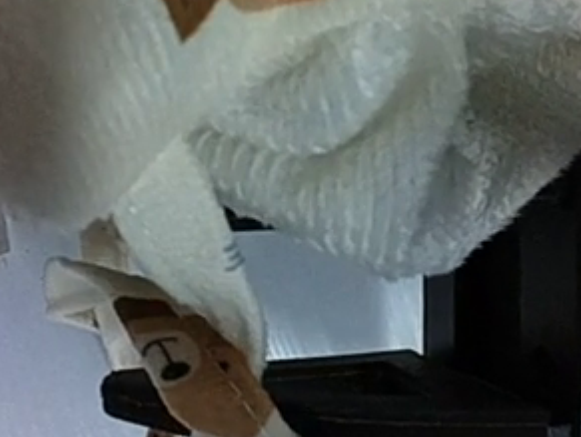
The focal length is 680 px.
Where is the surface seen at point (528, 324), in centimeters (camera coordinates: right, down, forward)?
(4.2, 2.0, 11.6)

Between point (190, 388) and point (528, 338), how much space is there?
0.061 meters

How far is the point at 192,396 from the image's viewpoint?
0.091 m

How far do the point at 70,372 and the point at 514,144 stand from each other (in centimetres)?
16.1

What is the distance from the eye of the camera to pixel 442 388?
12.0cm

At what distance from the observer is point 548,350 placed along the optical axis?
10.9 cm

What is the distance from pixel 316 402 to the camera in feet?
0.373

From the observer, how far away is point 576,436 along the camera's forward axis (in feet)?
0.331

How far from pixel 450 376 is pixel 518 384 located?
1.5 centimetres

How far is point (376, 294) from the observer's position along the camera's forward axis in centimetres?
22.3

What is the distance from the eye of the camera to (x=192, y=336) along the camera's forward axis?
93 millimetres

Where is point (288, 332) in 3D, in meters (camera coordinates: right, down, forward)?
(-0.001, 0.036, 0.216)

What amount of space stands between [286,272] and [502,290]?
0.323ft

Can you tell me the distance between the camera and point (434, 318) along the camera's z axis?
154 millimetres

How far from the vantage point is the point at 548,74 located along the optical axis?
0.261ft

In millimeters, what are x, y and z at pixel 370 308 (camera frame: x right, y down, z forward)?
(26, 30, 223)
